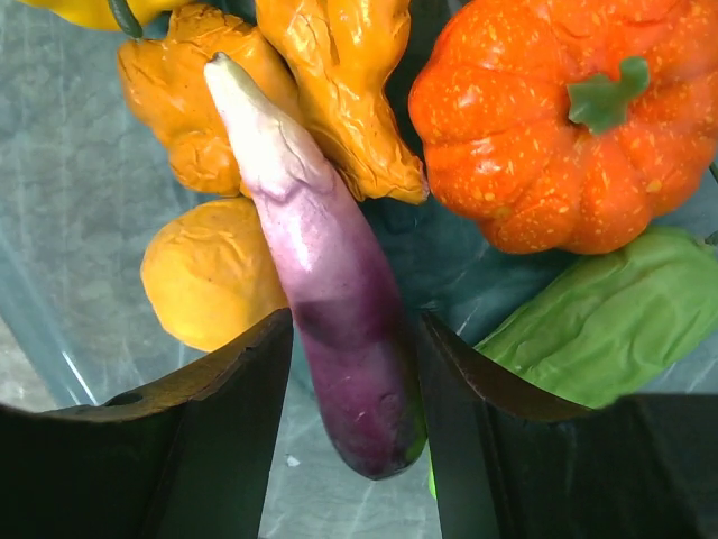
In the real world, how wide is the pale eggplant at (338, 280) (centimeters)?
About 3.4 cm.
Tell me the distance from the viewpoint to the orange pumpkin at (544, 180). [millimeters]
Approximately 106 mm.
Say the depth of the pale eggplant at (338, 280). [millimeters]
Close to 140 mm.
